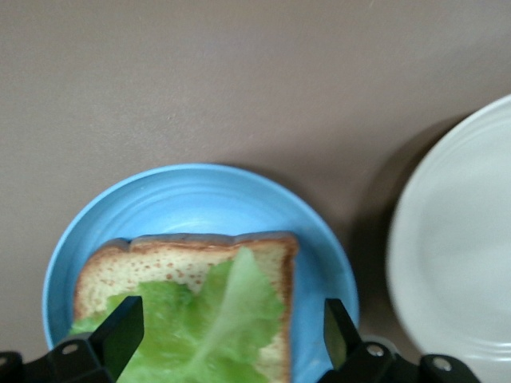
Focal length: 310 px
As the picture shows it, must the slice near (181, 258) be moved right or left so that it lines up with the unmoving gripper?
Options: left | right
right
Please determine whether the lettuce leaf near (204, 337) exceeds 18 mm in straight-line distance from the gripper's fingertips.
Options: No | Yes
Yes
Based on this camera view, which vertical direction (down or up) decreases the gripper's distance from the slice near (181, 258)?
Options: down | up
up
